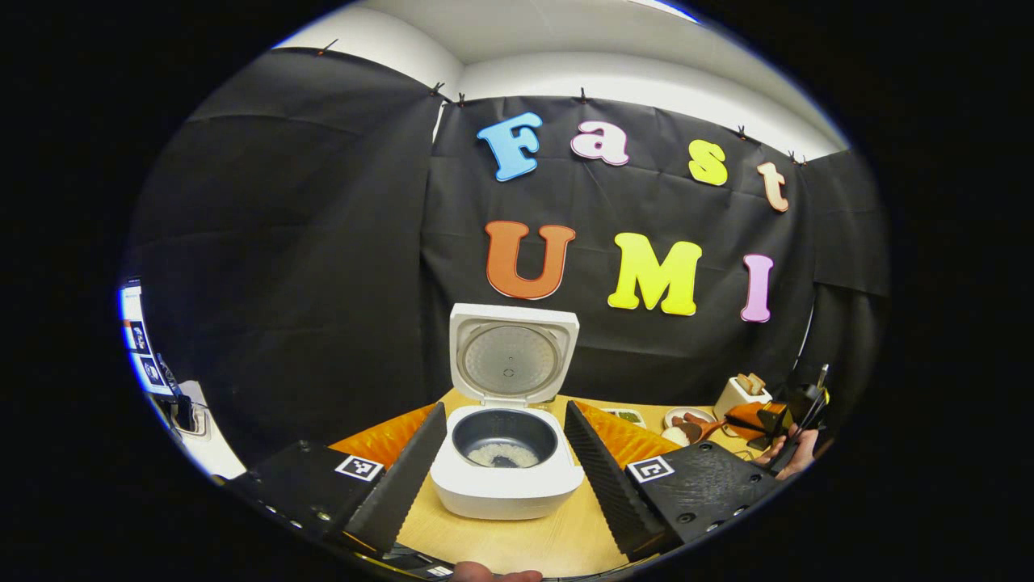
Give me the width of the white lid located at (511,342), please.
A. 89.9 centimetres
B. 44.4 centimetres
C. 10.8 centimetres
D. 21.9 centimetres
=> D
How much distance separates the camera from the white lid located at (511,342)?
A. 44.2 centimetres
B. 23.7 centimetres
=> A
